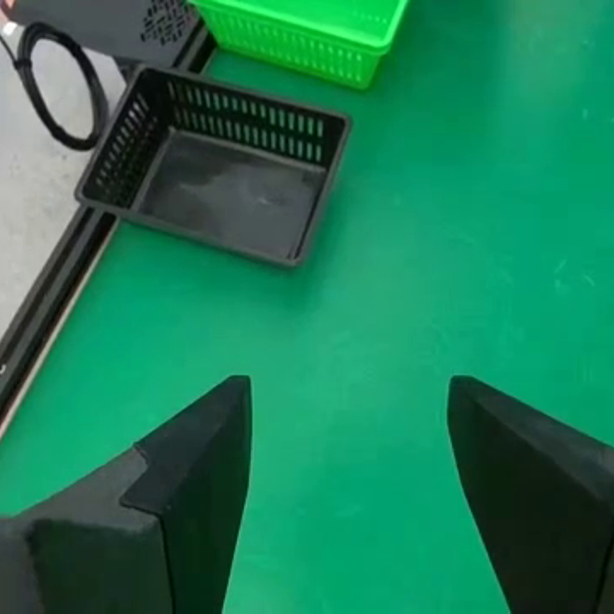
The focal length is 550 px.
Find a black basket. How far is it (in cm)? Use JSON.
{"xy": [217, 159], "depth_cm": 41.0}
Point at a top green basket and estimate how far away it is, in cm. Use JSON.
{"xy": [323, 36], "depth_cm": 37.7}
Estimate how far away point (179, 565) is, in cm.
6.6
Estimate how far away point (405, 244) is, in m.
0.39
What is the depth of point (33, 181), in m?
1.39
